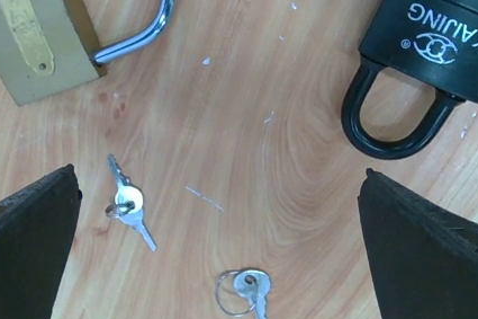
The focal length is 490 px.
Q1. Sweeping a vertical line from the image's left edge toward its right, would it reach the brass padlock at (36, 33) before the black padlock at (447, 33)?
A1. yes

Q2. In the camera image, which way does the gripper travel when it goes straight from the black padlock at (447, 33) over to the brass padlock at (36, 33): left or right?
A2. left

